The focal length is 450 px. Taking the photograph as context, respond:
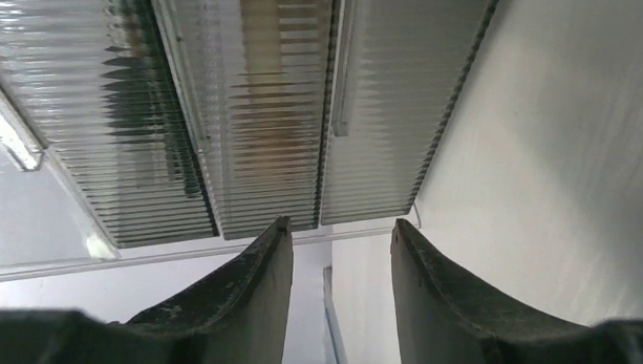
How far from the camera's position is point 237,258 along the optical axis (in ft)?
0.359

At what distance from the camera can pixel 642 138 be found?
9.4 cm

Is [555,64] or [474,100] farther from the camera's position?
[474,100]

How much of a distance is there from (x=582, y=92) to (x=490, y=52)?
0.164 feet

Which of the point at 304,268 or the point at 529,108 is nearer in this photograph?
the point at 529,108

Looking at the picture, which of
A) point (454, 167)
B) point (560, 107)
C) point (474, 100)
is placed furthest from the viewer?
point (454, 167)

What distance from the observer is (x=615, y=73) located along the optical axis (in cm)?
9.9

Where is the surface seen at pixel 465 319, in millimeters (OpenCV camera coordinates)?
(22, 21, 69)

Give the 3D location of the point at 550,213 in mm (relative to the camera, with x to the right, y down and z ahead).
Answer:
(68, 9, 129)

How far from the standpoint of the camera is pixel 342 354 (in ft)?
2.014

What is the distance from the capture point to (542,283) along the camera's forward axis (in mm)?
137

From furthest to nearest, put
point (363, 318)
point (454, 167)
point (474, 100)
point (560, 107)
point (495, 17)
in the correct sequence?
point (363, 318) → point (454, 167) → point (474, 100) → point (495, 17) → point (560, 107)

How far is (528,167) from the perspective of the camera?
0.454ft

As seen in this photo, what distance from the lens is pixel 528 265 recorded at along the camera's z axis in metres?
0.144

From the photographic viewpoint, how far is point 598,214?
0.360 feet

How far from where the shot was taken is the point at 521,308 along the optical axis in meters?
0.076

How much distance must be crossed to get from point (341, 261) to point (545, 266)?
1.410 feet

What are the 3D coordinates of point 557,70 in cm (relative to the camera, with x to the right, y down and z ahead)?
(6.5, -3.1, 12.0)

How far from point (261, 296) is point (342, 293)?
49.3 centimetres

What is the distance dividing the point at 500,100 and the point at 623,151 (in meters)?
0.056

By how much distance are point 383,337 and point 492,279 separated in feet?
0.711

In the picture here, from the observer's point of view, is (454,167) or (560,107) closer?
(560,107)

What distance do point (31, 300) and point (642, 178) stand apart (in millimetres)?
768
